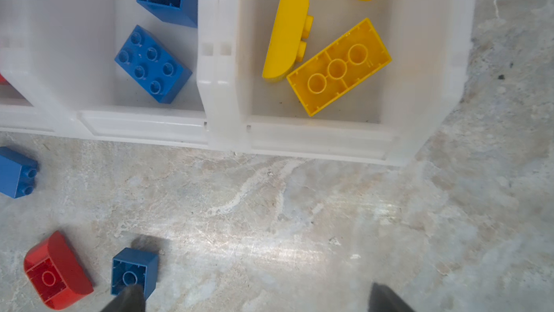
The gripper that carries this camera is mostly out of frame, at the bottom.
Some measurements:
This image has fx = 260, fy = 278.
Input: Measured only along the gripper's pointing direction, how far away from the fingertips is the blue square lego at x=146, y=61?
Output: 145 millimetres
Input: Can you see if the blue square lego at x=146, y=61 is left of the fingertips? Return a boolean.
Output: True
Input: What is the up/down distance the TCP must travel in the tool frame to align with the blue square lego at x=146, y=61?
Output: Up 53 millimetres
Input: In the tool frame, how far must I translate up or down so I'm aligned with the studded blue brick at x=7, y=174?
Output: Down 37 millimetres
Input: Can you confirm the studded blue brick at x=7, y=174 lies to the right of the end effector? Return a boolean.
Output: False
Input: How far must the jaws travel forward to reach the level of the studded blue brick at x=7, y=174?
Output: 137 millimetres
